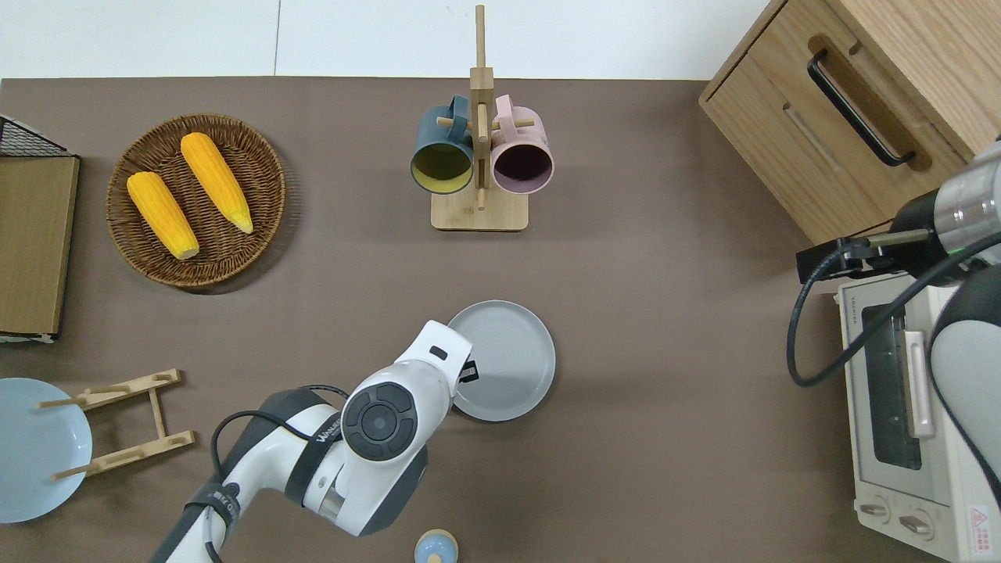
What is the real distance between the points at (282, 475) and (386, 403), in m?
0.138
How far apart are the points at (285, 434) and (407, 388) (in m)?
0.134
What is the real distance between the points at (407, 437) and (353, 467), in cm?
6.0
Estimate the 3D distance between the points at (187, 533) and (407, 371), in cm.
22.2
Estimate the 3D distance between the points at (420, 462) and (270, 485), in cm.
15.0
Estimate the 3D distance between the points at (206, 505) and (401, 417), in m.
0.176
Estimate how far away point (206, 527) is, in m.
0.448
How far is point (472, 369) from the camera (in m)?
0.759
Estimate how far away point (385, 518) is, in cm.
53.3
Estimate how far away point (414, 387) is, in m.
0.519
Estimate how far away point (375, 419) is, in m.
0.494
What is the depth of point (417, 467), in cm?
54.4
